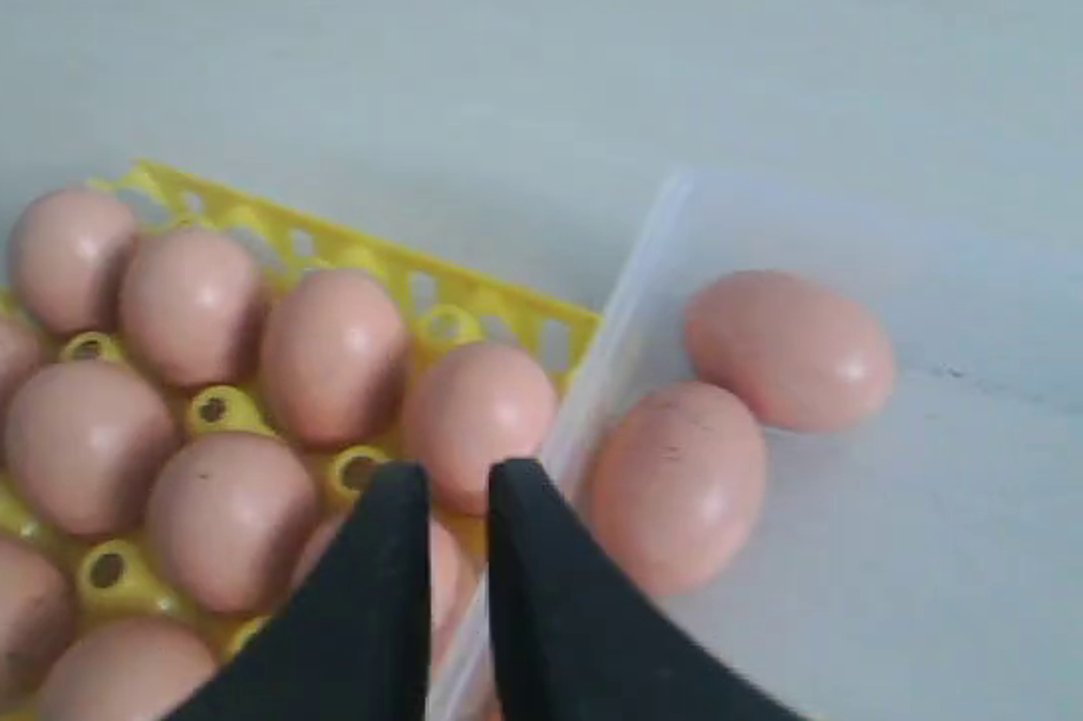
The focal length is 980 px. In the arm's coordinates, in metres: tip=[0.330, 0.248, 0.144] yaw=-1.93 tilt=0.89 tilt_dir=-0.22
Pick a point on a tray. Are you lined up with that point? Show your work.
Tray: pixel (350, 245)
Where the gripper would land if lowered vertically: (540, 696)
Error right in the image: about -0.054 m
Error up in the image: about 0.129 m
Image right, in the arm's axes = (cos(yaw), sin(yaw)) = (cos(-1.93), sin(-1.93)) = (-0.352, -0.936)
Image up, in the arm's axes = (-sin(yaw), cos(yaw)) = (0.936, -0.352)
Move = error right * image right + error up * image up = -0.054 * (-0.352, -0.936) + 0.129 * (0.936, -0.352) = (0.140, 0.005) m
Goal = tip + move = (0.330, 0.248) + (0.140, 0.005) = (0.470, 0.253) m
Distance to move = sqrt(0.140^2 + 0.005^2) = 0.140 m
Lined up (within 0.02 m)? 0.140 >= 0.02, so no
